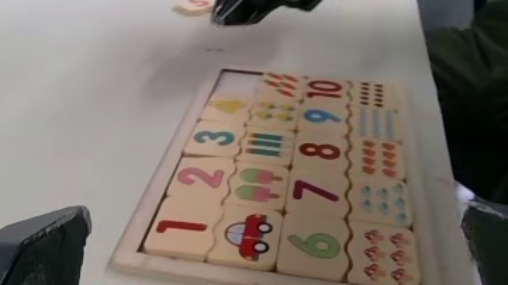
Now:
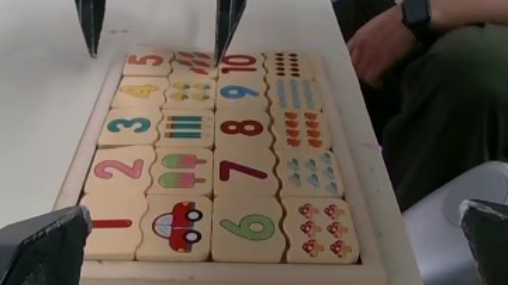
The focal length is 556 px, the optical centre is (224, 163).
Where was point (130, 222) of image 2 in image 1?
[205, 226]
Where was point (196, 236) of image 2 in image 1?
[264, 247]
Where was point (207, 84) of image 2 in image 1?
[292, 106]
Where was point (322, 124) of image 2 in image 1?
[399, 155]
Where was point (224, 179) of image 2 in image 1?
[297, 197]
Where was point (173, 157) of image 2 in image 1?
[252, 172]
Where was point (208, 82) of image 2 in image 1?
[293, 104]
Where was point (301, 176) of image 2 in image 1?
[372, 203]
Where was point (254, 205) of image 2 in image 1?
[322, 225]
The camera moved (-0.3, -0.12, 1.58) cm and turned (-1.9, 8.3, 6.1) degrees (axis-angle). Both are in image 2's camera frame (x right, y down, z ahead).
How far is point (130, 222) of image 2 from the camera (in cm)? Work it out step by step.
Match in image 1: (205, 226)
Lens distortion: small
Without the rotation = (205, 226) rotated by (1.9, -8.3, -6.1) degrees = (130, 214)
Parallax in y = 214 - 222 = -8 px, too small to triangulate
Estimated depth ~ 22.0 cm
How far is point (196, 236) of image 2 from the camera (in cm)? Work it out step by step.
Match in image 1: (264, 247)
Lens distortion: small
Without the rotation = (264, 247) rotated by (1.9, -8.3, -6.1) degrees = (191, 228)
Parallax in y = 228 - 236 = -8 px, too small to triangulate
Estimated depth ~ 21.6 cm
